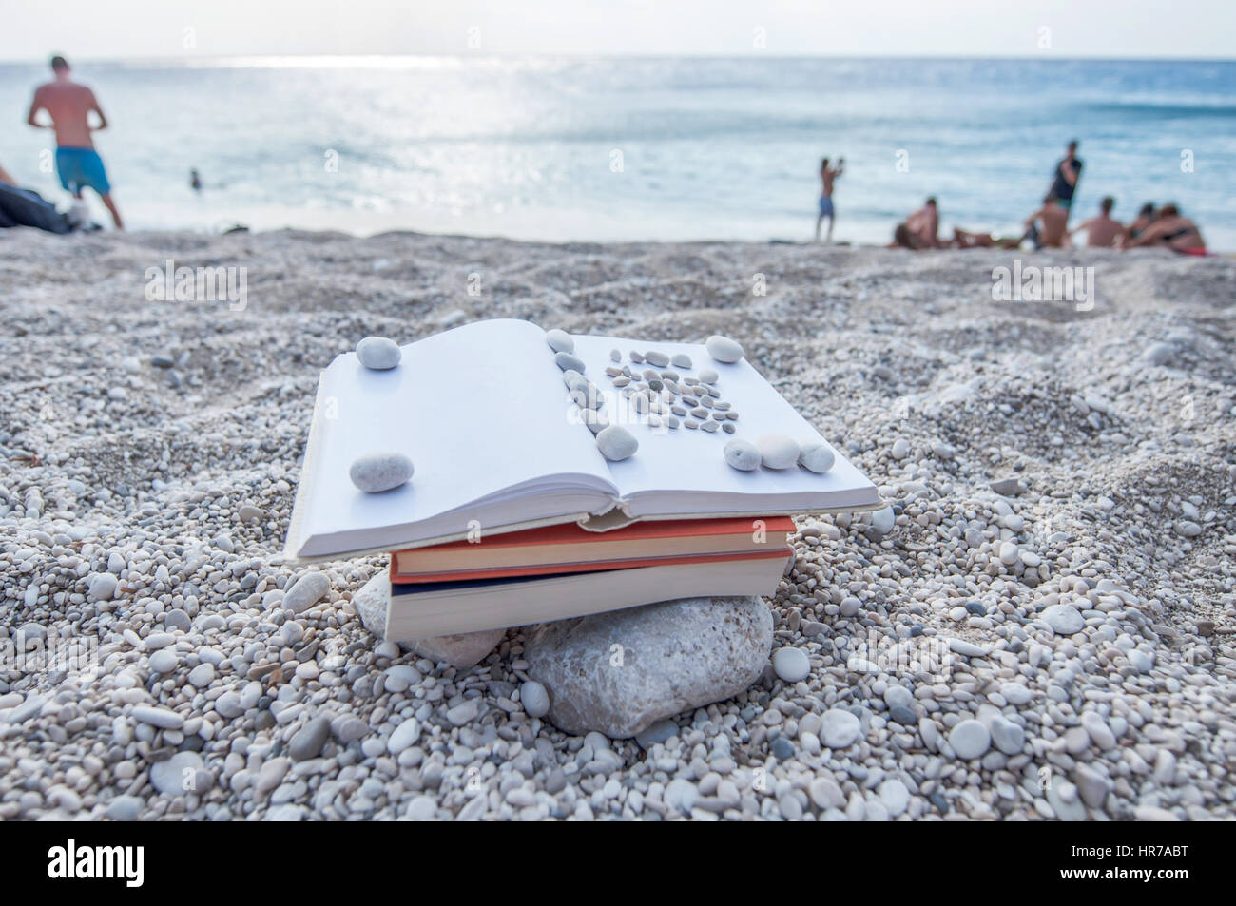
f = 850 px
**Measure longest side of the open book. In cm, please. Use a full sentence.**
A ruler laid along the open book would read about 29.4 centimetres.

